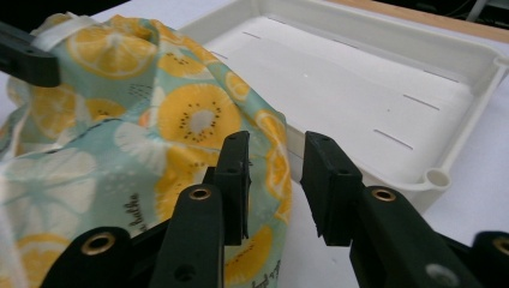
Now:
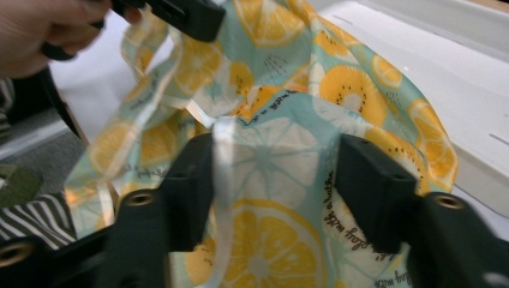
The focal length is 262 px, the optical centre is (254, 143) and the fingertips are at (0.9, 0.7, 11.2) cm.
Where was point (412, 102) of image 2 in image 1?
[256, 113]
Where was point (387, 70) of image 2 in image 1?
[236, 84]
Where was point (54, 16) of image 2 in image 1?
out of view
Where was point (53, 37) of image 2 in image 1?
out of view
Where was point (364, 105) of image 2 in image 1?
[217, 118]
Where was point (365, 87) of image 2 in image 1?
[219, 100]
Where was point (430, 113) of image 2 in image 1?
[270, 123]
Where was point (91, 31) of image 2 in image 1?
out of view
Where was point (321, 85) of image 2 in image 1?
[160, 108]
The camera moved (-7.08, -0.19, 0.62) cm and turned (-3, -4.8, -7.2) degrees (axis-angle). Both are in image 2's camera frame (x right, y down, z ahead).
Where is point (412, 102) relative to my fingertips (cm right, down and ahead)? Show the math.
In image 1: (256, 113)
Lens distortion: small
With the camera's turn undone = (256, 113) rotated by (3, 4.8, 7.2) degrees = (283, 101)
Disparity in x = 283 - 412 = -129 px
Pixels from centre = 283 - 254 = 29 px
Depth = (focal length × move right - pixels from centre × move ahead) / disparity = (262 × (-7.08) - 29 × 0.62) / (-129) = (-1854.96 - 17.98) / (-129) = -1872.94 / (-129) = 14.5 cm
Right of the camera = (x - centre x) × depth / focal length = (412 - 254) × 14.5 / 262 = 8.7 cm
Down from the camera = (y - centre y) × depth / focal length = (102 - 143) × 14.5 / 262 = -2.3 cm
Offset = (right, down, depth) - fingertips = (8.7, -2.3, 14.5) - (0.9, 0.7, 11.2) = (7.8, -3.0, 3.3) cm
Between the fingers? no
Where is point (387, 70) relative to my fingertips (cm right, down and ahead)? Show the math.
In image 1: (236, 84)
Lens distortion: small
With the camera's turn undone = (236, 84) rotated by (3, 4.8, 7.2) degrees = (266, 69)
Disparity in x = 266 - 387 = -121 px
Pixels from centre = 266 - 254 = 12 px
Depth = (focal length × move right - pixels from centre × move ahead) / disparity = (262 × (-7.08) - 12 × 0.62) / (-121) = (-1854.96 - 7.44) / (-121) = -1862.4 / (-121) = 15.4 cm
Right of the camera = (x - centre x) × depth / focal length = (387 - 254) × 15.4 / 262 = 7.8 cm
Down from the camera = (y - centre y) × depth / focal length = (70 - 143) × 15.4 / 262 = -4.3 cm
Offset = (right, down, depth) - fingertips = (7.8, -4.3, 15.4) - (0.9, 0.7, 11.2) = (6.9, -5.0, 4.2) cm
Between the fingers? no
